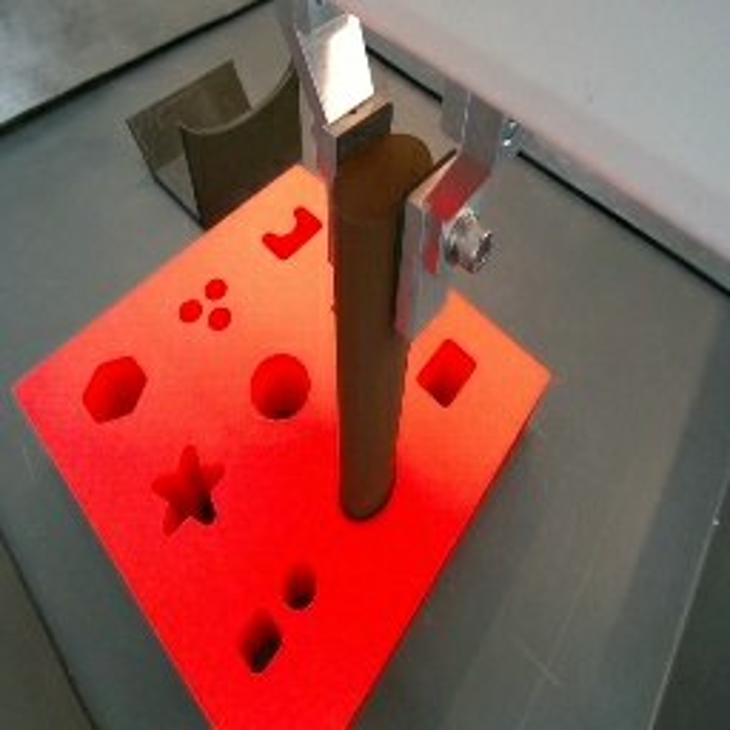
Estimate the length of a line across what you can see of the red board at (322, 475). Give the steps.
Physical size ≈ 22.0 cm
Endpoints: (162, 272), (420, 599)
Apparent size = √((420 - 162)² + (599 - 272)²) = 417 px
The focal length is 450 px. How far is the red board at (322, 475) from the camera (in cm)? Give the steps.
Depth = focal length × physical size / apparent size = 450 × 22.0 / 417 = 23.7 cm
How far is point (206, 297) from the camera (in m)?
0.290
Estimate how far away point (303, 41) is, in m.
0.107
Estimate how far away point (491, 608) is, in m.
0.255
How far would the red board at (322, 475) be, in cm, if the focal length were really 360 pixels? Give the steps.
Depth = focal length × physical size / apparent size = 360 × 22.0 / 417 = 19.0 cm
